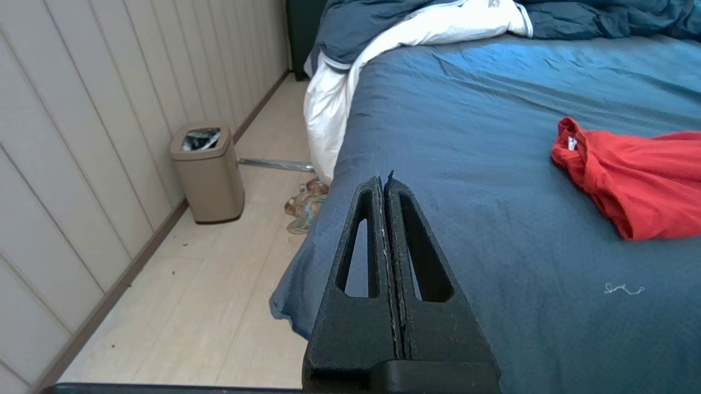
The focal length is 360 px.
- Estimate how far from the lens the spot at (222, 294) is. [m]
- 0.972 m.
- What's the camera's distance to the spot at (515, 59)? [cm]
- 83.6 cm.
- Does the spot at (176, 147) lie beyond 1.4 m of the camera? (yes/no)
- No.
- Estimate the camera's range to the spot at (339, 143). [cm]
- 105.4 cm.
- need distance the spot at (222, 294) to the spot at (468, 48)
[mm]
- 912 mm.
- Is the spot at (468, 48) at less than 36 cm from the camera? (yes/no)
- No.
